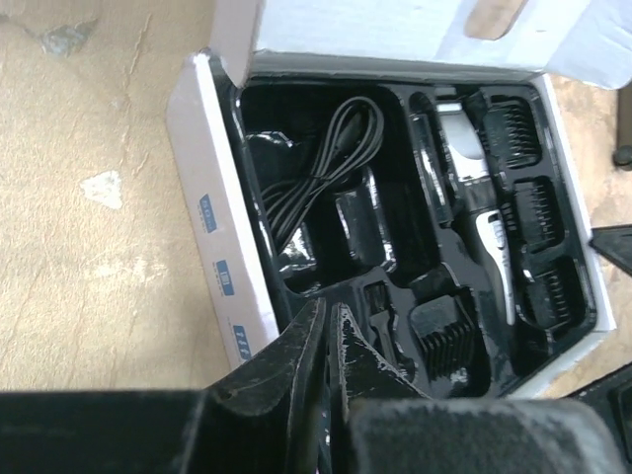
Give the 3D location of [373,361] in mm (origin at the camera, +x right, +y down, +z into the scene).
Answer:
(12, 27, 90)

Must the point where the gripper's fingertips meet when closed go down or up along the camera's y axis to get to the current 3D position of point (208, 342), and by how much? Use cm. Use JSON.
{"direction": "down", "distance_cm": 2.6}

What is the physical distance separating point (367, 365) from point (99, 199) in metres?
0.160

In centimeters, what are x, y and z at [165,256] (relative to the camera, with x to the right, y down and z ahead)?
(-7.1, 0.9, 20.7)

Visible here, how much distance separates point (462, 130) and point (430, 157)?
48 millimetres

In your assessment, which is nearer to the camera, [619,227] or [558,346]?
[558,346]

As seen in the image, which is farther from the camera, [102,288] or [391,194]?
[391,194]

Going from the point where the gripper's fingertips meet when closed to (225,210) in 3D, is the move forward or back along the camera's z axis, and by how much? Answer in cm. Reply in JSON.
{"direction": "forward", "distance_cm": 2.5}

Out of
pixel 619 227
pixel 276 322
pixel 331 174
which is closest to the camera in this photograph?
pixel 276 322

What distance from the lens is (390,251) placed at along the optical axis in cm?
23.6

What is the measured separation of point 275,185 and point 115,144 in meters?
0.075

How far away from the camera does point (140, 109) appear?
0.213 meters

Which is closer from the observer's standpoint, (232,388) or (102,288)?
(232,388)

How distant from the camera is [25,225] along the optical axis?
182 mm

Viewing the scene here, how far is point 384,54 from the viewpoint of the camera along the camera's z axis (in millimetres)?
208

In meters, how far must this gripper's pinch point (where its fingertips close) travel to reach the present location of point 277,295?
0.030

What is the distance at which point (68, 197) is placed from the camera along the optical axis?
0.191 metres

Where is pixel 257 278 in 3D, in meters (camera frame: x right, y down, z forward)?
(-0.023, 0.017, 0.170)

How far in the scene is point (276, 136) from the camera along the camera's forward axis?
0.216 metres

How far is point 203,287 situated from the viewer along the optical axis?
0.214 metres

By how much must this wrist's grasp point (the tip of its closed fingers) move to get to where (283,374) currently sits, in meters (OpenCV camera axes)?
(-0.011, 0.001, -0.065)

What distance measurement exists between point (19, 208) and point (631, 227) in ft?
1.205

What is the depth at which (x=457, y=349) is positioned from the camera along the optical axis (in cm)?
23.0

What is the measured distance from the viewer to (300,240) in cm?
23.5

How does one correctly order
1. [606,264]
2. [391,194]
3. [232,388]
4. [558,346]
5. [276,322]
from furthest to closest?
[606,264]
[558,346]
[391,194]
[276,322]
[232,388]

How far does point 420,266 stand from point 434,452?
0.210m

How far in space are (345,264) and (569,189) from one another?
197 millimetres
